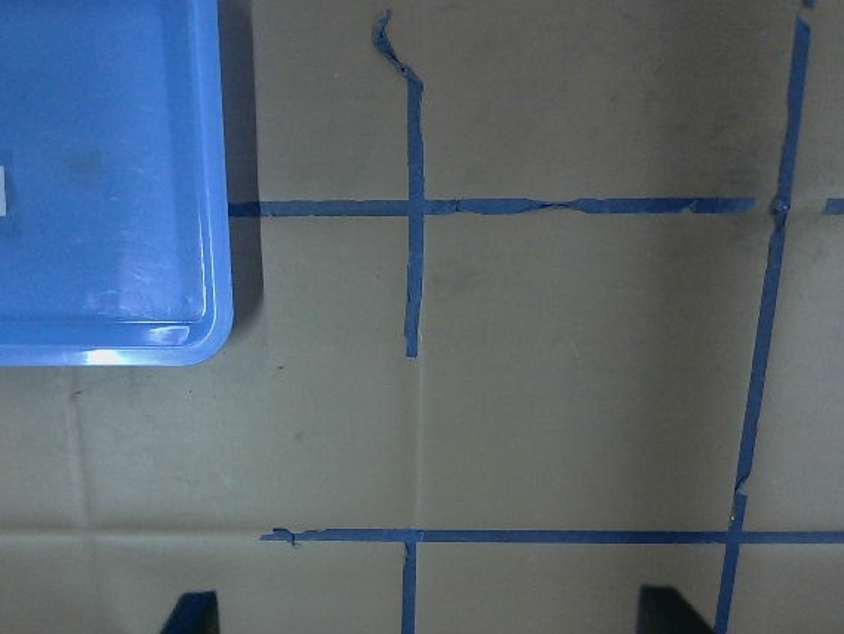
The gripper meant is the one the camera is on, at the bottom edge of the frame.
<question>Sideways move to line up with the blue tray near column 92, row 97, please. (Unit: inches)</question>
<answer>Close to 8 inches left.</answer>
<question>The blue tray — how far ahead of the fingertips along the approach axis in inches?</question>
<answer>Roughly 12 inches.</answer>
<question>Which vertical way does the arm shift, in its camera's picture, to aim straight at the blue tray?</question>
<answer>Needs to go up.</answer>
